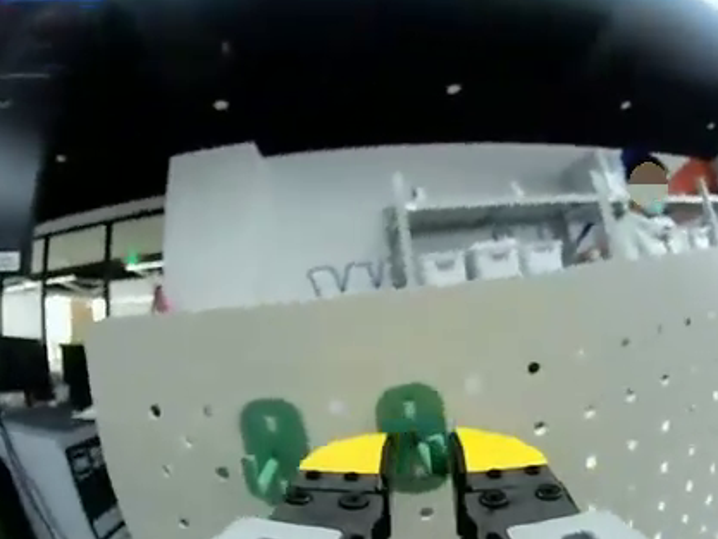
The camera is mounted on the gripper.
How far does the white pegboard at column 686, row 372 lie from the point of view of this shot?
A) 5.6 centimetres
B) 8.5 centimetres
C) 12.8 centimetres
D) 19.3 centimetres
C
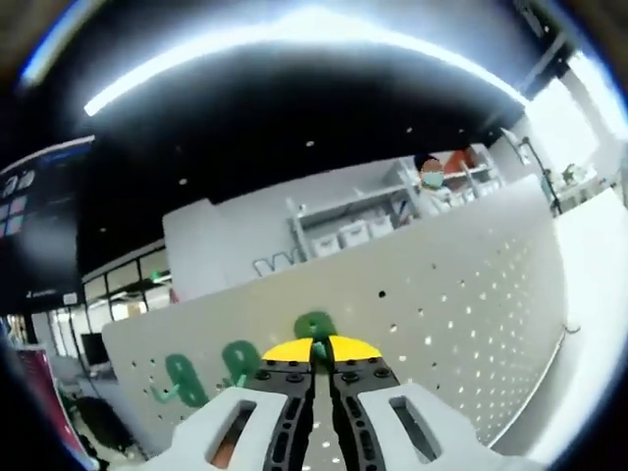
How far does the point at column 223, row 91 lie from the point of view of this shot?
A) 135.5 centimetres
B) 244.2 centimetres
A
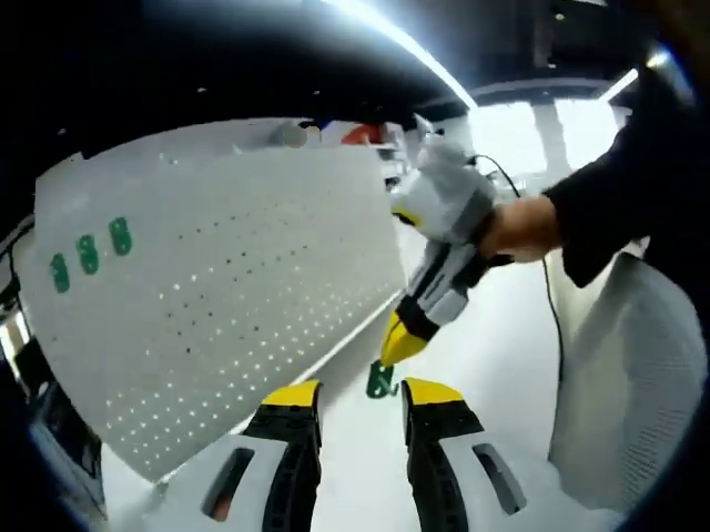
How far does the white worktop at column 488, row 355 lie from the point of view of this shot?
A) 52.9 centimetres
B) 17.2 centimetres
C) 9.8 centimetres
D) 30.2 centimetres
D
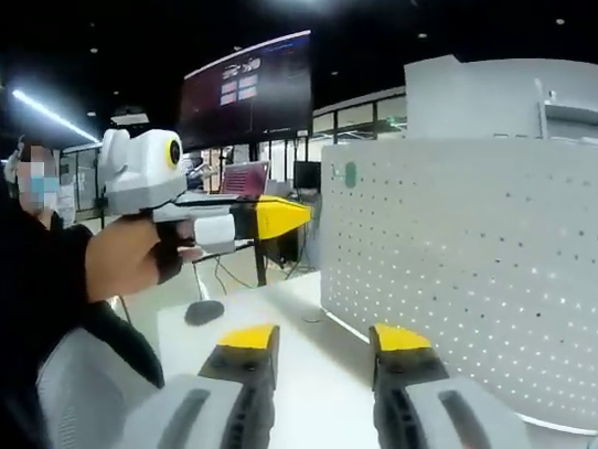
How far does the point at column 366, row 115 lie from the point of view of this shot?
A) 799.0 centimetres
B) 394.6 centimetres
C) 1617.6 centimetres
B
